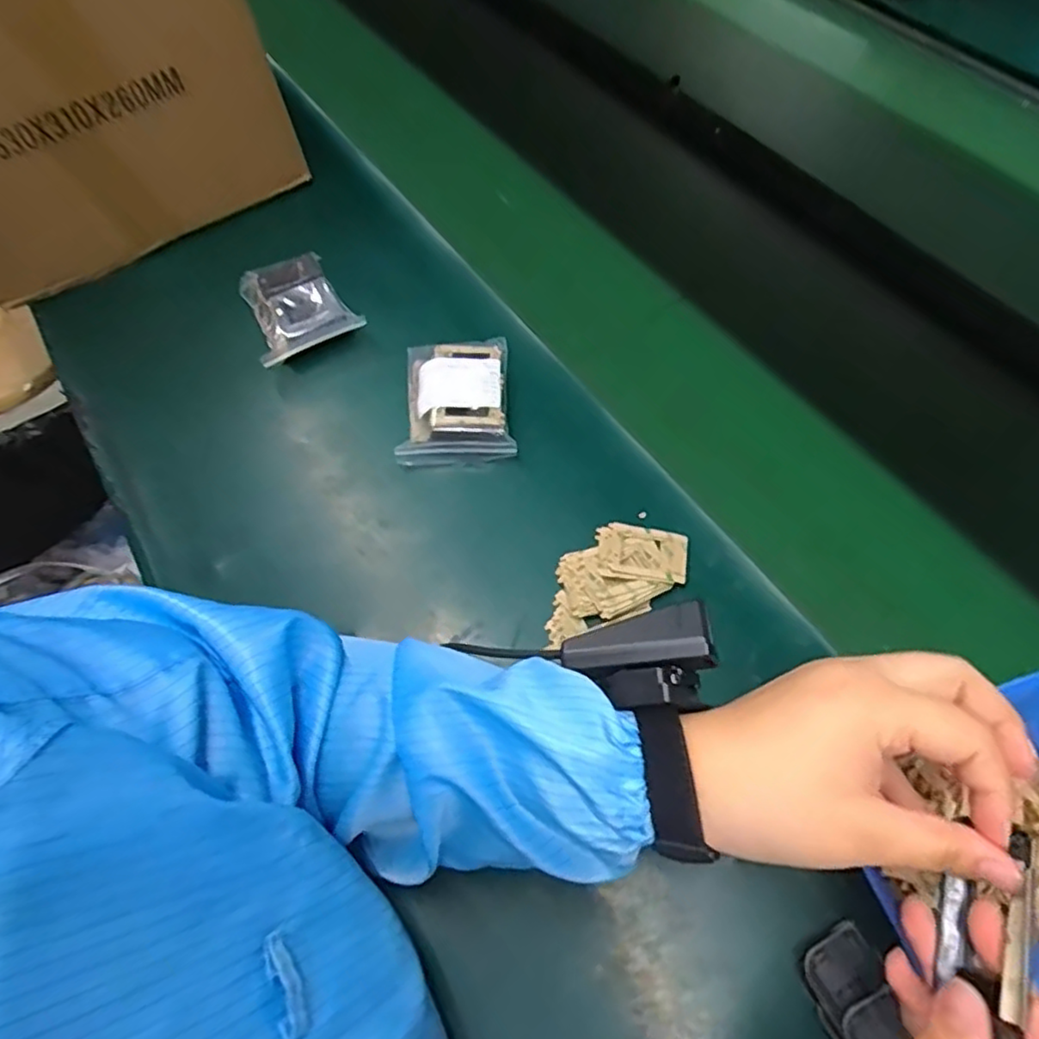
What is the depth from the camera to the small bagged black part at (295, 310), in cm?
57.3
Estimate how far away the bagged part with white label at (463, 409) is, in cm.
51.6
